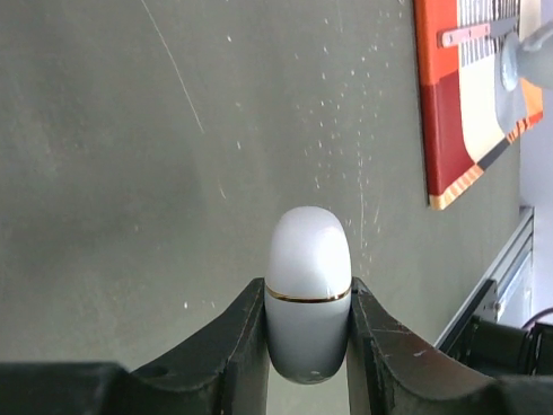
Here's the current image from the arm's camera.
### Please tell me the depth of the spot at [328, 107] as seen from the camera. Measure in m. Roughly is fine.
0.27

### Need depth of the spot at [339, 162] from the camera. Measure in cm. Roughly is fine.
28

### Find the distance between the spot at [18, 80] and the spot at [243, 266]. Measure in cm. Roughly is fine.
12

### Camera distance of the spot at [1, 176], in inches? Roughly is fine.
6

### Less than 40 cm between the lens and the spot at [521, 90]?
No.

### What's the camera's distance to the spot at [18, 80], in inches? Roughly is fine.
6

